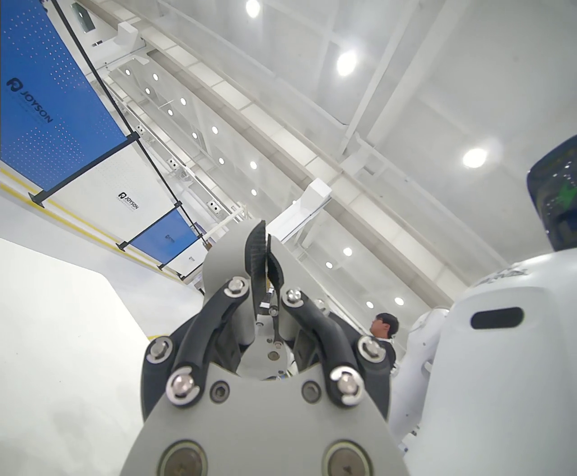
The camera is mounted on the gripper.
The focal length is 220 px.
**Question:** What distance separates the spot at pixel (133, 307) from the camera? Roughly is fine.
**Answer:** 219 centimeters.

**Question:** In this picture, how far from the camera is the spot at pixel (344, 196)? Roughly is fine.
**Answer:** 443 centimeters.

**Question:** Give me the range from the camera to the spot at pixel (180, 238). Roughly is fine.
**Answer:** 428 centimeters.

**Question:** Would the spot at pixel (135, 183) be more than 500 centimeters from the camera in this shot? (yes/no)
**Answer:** No.

